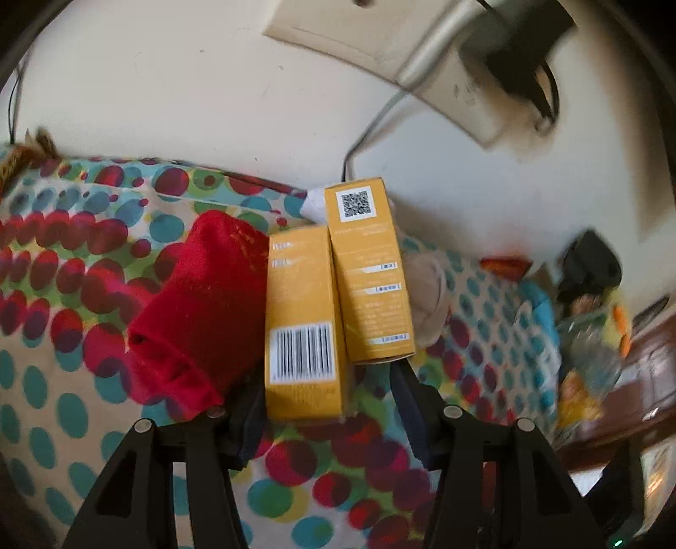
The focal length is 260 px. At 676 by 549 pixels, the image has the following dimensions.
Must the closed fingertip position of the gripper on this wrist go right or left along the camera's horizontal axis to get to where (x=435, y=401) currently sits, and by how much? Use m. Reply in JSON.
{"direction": "right", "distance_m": 0.036}

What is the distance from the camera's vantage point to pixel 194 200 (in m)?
0.157

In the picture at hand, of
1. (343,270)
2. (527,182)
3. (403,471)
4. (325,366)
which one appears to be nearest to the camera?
(325,366)

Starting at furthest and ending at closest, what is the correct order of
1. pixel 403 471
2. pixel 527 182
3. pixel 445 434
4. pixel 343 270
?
pixel 527 182, pixel 403 471, pixel 343 270, pixel 445 434

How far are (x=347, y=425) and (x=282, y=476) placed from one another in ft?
0.161

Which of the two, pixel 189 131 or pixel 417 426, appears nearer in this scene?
pixel 417 426

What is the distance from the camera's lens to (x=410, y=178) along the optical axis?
0.626 feet

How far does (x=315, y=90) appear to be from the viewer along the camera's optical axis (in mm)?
127

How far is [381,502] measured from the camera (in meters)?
0.121

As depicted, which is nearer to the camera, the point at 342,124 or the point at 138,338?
the point at 138,338

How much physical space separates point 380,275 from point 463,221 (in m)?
0.179

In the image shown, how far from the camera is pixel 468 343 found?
215mm

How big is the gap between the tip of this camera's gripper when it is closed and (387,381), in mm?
54

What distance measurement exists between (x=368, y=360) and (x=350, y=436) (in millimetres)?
64

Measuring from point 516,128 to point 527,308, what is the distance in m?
0.206

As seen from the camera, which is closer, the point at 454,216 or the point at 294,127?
the point at 294,127

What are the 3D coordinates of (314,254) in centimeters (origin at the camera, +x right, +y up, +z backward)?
(-0.8, 1.7, -11.3)

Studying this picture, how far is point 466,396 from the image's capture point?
18.7 centimetres

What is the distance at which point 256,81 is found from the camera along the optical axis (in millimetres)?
117

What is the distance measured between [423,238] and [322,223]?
0.414 feet

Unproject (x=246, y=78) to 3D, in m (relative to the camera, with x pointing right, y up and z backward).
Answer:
(-0.054, 0.133, -0.114)

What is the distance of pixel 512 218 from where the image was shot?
22.1cm

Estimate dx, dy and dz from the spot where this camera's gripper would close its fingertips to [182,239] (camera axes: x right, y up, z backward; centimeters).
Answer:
(-9.6, 6.8, -1.2)

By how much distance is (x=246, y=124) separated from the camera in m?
0.145

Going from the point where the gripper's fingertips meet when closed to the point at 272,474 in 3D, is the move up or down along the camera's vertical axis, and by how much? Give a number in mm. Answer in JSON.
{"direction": "down", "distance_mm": 61}

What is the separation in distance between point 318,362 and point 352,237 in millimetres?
56

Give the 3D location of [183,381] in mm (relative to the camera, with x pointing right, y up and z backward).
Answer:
(-58, -35, -85)
